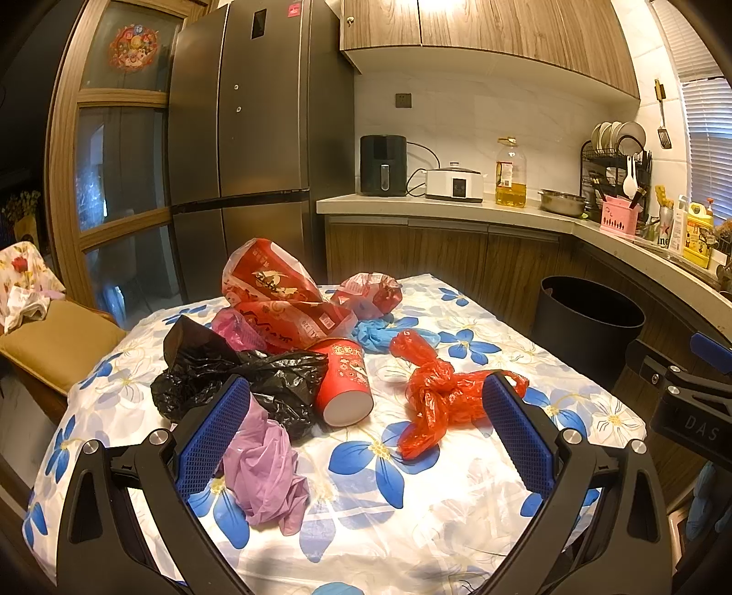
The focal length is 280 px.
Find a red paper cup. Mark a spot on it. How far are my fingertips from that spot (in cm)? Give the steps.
Where the fingertips would meet: at (363, 373), depth: about 13.1 cm
Red paper cup: at (344, 399), depth: about 24.6 cm
Forward = object depth - fingertip depth = 24.6 - 13.1 = 11.5 cm
Right of the fingertips: about -1.8 cm
Down from the fingertips: about 5.7 cm
Distance = sqrt(forward^2 + right^2 + down^2) = sqrt(11.5^2 + (-1.8)^2 + 5.7^2) = 13.0 cm
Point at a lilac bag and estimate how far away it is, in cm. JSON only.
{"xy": [260, 461], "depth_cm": 16.4}
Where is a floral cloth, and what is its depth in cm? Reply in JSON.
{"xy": [430, 523], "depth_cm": 16.7}
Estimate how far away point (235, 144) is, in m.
0.856
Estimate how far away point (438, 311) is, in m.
0.524
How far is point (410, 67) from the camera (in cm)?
110.9
